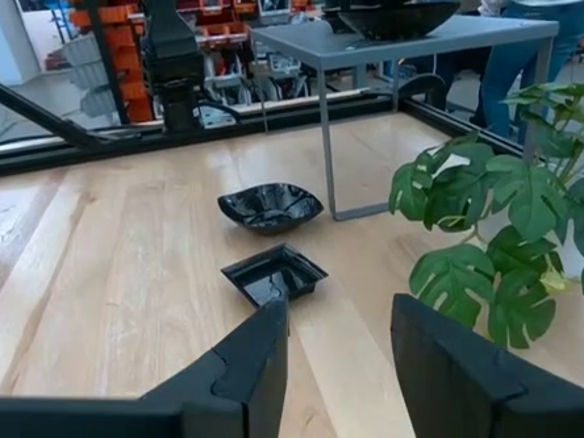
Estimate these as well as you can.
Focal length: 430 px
true width of the glossy black plate at <271, 208> (millimeters): 82
distance the small square black plate at <276, 274> to the glossy black plate at <271, 208> (millimeters): 99
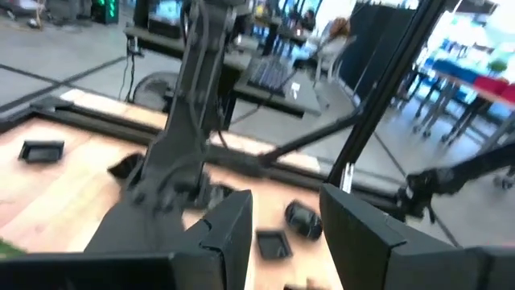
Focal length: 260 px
true width of the square black mini plate at <272, 241> (millimeters): 57
